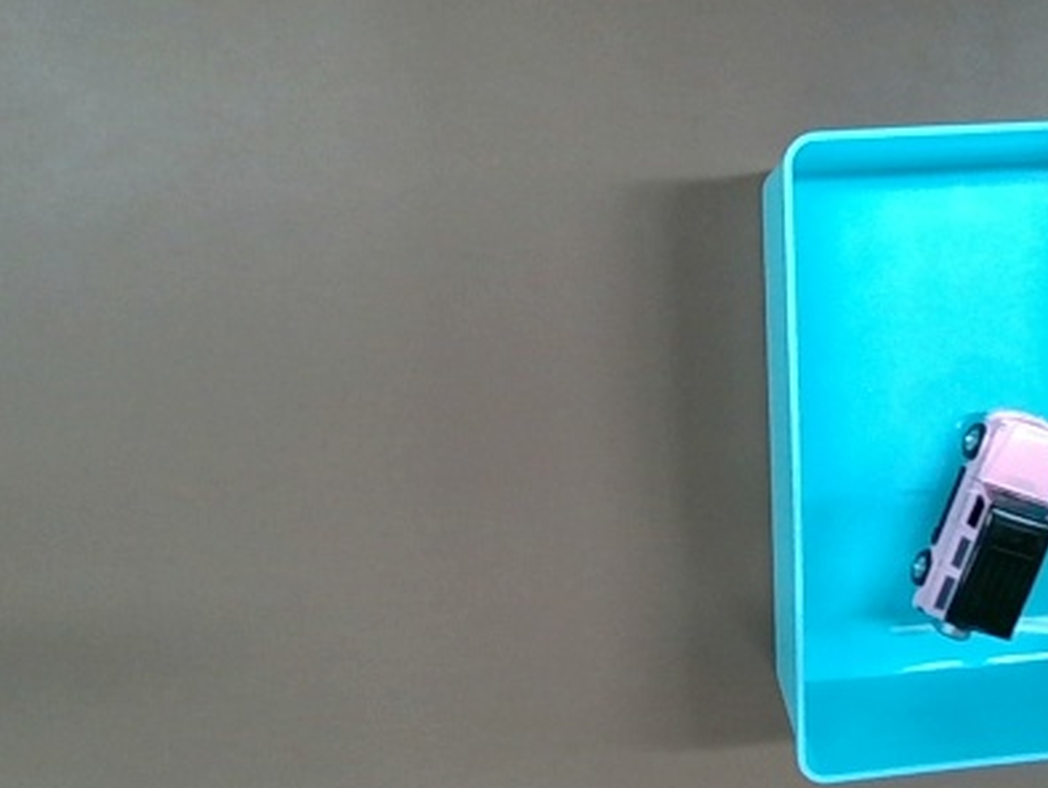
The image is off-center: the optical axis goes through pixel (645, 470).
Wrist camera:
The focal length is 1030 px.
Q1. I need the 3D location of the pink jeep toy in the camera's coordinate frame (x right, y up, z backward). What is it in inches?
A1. (7.2, -2.2, -22.3)

